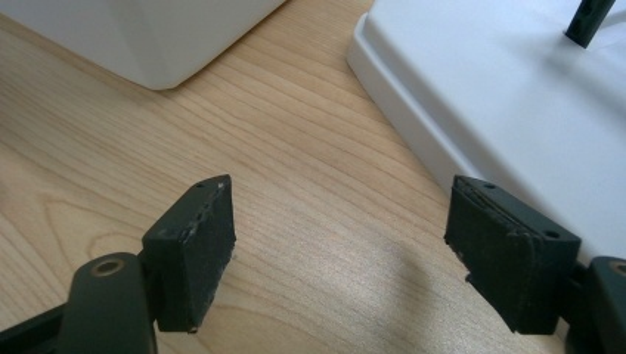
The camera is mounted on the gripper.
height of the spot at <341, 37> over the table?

0.000 metres

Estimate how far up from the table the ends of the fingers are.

0.017 metres

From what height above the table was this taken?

0.117 metres

